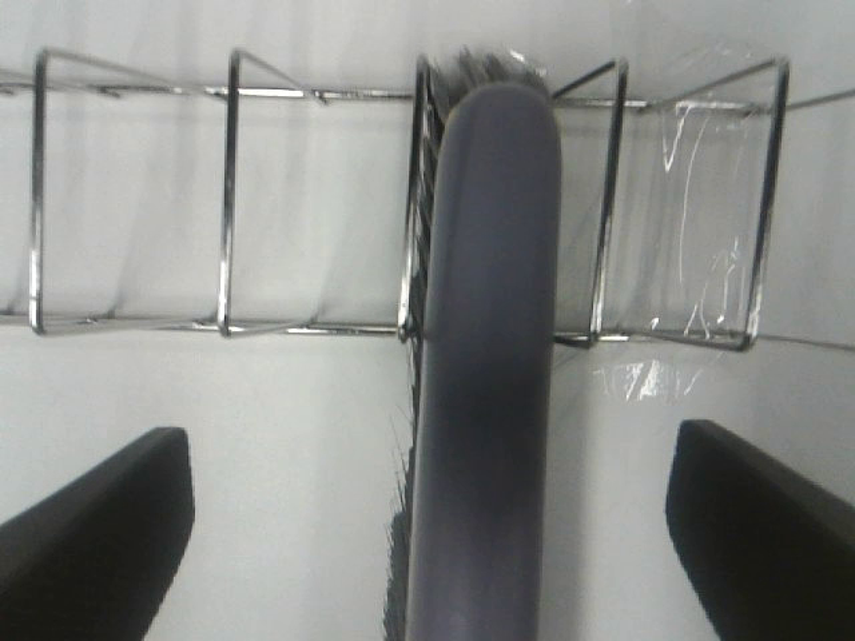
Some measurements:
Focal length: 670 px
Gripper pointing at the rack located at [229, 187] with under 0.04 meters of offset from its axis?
no
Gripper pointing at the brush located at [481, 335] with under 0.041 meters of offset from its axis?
yes
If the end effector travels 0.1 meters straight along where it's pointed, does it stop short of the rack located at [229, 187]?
yes
